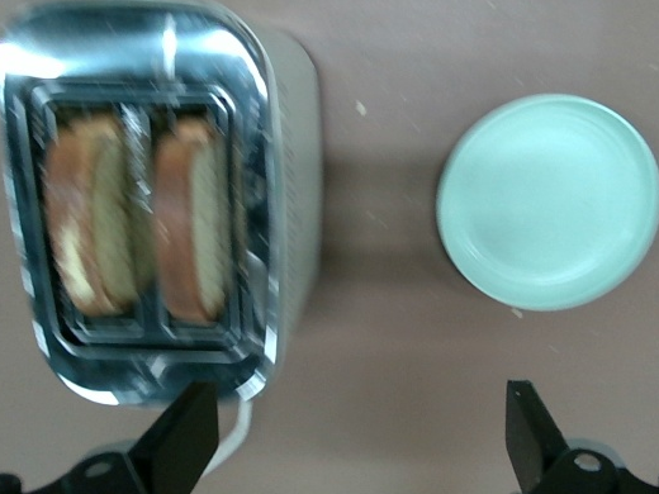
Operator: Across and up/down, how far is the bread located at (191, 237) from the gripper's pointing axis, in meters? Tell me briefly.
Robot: Shift 0.089 meters left and 0.040 meters up.
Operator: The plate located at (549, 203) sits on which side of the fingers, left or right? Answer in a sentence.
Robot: The side of the gripper that the plate located at (549, 203) is on is the right.
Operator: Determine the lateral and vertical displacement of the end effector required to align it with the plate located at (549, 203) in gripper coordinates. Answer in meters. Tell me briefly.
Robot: It's 0.155 meters right and 0.038 meters up.
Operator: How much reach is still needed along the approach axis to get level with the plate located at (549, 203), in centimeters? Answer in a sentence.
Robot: Counting only the direction the gripper points, the plate located at (549, 203) is ahead of the jaw tips by 30.1 centimeters.
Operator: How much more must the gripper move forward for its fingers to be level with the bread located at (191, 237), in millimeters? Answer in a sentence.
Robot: Ignoring sideways offset, the bread located at (191, 237) is ahead of the fingertips along the gripper's axis by 80 millimeters.
